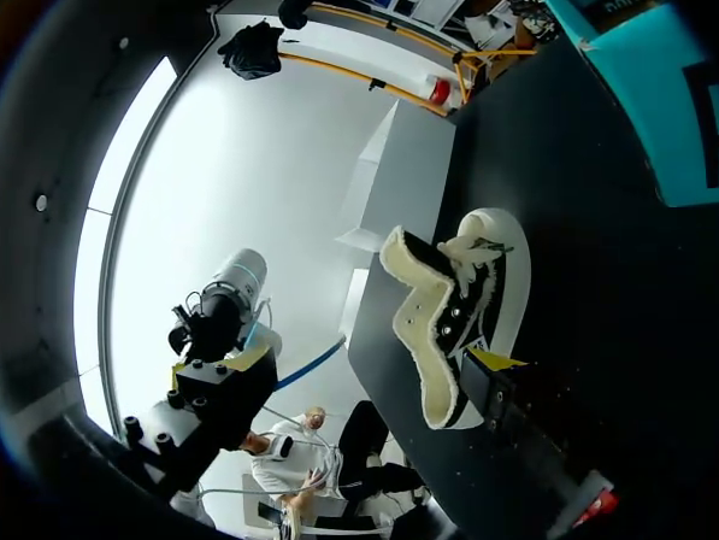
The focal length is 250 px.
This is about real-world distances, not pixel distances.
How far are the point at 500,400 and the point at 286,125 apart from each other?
1.91 meters

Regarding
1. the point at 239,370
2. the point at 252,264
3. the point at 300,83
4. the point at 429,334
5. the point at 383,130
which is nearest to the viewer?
the point at 239,370

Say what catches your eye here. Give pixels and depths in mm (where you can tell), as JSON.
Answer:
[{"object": "shoe", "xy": [464, 303], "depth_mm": 216}, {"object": "shoebox wall", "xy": [656, 86]}]

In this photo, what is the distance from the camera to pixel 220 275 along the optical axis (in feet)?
1.30

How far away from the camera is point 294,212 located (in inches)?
62.17

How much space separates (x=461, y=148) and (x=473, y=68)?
178.2cm

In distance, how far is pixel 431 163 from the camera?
451 mm

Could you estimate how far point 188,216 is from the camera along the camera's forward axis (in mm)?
1398

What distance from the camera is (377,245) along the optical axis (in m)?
0.58

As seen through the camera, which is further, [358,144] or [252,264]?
[358,144]

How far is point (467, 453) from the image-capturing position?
21.6 cm

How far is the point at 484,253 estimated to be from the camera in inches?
8.59

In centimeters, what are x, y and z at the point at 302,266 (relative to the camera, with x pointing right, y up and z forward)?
(-36.1, 1.9, 159.1)

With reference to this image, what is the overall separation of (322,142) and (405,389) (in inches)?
65.74

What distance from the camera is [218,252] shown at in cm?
145.3

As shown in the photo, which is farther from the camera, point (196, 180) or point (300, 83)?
point (300, 83)

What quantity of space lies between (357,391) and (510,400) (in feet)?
5.99

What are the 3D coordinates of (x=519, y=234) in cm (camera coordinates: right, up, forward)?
(16.9, 3.7, 22.8)
